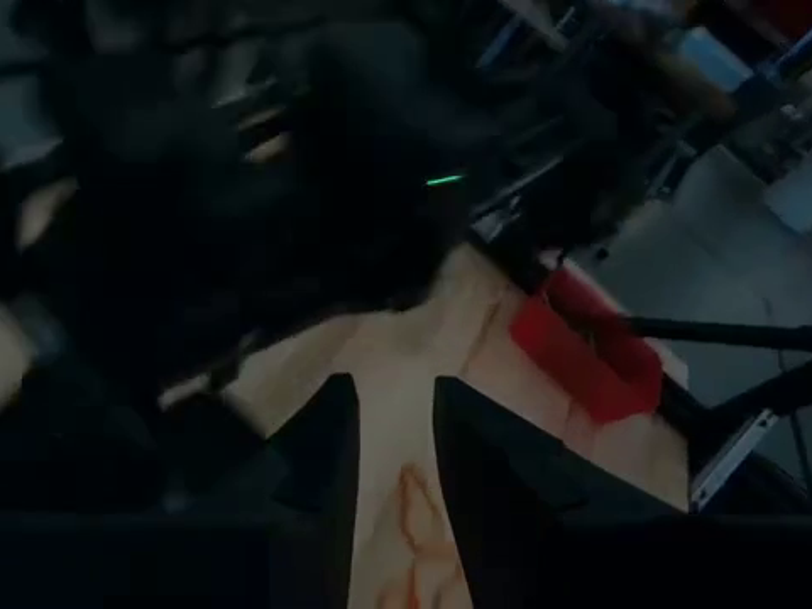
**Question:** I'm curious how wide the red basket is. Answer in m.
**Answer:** 0.187 metres.

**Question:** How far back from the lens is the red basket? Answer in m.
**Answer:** 0.632 metres.

